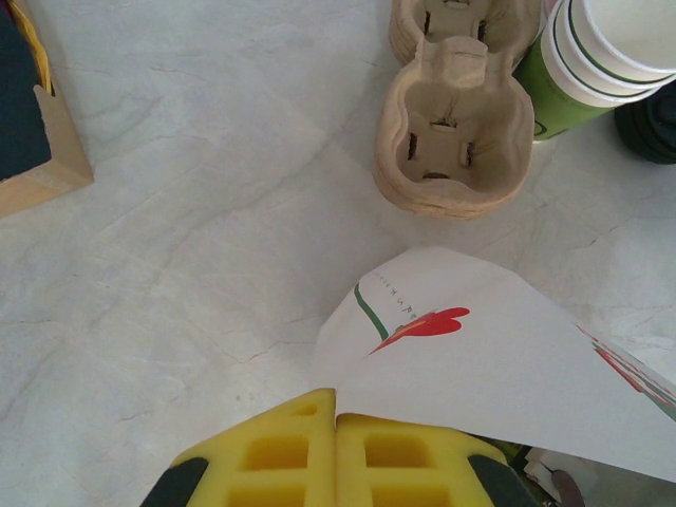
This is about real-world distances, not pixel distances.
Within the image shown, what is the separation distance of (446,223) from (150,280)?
0.26m

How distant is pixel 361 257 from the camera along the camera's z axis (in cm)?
35.4

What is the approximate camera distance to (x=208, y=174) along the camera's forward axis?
0.35m

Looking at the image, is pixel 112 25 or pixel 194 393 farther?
pixel 112 25

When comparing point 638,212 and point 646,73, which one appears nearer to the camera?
point 646,73

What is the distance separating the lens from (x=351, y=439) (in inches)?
2.67

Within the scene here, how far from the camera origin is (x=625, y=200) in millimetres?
375

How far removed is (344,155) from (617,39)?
7.95 inches

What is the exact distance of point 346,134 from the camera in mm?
365

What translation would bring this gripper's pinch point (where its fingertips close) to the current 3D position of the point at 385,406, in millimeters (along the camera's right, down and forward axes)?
(9, -7, -16)

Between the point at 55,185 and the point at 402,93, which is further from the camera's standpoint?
the point at 55,185

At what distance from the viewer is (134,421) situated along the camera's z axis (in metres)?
0.33

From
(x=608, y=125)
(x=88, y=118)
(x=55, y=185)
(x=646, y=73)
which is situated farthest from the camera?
(x=608, y=125)

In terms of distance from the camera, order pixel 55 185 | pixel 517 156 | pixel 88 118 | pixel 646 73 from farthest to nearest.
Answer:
pixel 88 118 → pixel 55 185 → pixel 517 156 → pixel 646 73

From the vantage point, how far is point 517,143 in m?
0.29

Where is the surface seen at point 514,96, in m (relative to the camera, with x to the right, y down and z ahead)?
(0.130, -0.112, 0.292)

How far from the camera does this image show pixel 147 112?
356 mm

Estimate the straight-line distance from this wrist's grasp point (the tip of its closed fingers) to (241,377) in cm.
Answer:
26.4

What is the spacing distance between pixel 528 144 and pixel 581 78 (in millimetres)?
48

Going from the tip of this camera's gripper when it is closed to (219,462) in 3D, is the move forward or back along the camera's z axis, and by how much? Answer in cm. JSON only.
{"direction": "back", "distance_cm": 3.1}

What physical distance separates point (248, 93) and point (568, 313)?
0.34 m

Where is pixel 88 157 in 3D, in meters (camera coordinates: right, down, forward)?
(-0.207, -0.082, 0.348)

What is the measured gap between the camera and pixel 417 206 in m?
0.30

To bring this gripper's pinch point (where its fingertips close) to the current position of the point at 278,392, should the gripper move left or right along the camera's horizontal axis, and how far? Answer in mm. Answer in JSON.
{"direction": "left", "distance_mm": 45}

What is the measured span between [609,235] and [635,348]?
10.1cm

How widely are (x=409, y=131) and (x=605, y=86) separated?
12.8 cm

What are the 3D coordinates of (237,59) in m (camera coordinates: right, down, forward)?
(-0.084, -0.173, 0.366)
